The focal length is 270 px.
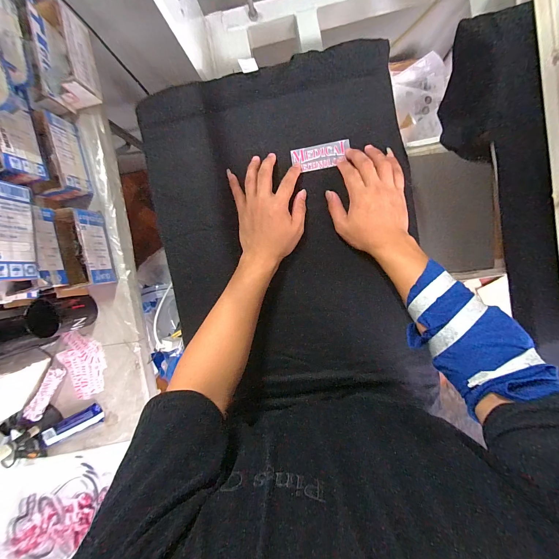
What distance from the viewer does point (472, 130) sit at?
457 millimetres

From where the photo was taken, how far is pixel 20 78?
1.661 ft

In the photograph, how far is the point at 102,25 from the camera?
591 mm

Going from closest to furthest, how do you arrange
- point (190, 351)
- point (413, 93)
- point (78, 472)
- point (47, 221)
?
point (190, 351)
point (47, 221)
point (78, 472)
point (413, 93)

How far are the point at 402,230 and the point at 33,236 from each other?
1.915 ft

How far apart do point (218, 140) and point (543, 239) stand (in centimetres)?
49.8

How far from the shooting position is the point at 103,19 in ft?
1.928

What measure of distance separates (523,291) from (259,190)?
0.429 m

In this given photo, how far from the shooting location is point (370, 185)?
0.376m

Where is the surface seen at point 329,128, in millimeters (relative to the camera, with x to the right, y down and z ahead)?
(80, -239, 434)

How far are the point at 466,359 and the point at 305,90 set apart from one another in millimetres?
446

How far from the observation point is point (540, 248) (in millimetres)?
383

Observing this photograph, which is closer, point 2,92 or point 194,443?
point 194,443

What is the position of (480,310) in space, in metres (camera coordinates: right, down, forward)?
(0.231, 0.035, 0.313)

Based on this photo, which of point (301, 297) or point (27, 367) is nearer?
point (301, 297)

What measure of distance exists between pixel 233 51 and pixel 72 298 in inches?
24.10

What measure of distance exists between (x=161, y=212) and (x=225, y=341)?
245 mm

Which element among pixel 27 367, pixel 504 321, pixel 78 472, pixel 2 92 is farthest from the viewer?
pixel 78 472

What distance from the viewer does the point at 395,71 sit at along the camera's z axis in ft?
2.924

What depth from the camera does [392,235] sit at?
1.220 feet

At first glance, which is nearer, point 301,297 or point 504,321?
point 504,321

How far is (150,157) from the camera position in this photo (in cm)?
44.6

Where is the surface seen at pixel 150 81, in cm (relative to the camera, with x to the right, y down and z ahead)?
(-34.5, -53.1, 73.1)
